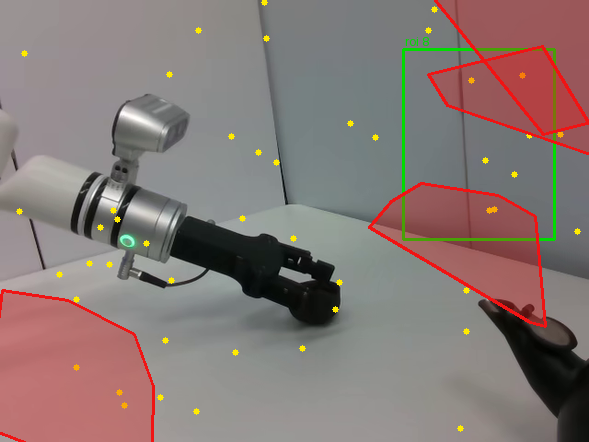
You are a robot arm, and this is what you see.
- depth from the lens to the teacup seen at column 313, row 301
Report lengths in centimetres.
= 49.2
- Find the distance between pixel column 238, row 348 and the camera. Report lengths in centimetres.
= 48.9
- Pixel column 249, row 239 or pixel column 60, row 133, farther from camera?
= pixel column 60, row 133
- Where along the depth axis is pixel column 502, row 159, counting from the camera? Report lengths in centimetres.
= 61.0
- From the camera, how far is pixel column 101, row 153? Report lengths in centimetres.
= 81.2
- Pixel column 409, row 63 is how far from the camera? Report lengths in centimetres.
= 68.1
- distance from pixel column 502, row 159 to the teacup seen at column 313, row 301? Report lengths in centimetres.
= 27.7
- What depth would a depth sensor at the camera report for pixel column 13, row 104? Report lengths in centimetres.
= 74.2
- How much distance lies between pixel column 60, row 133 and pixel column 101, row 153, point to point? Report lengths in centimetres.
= 6.0
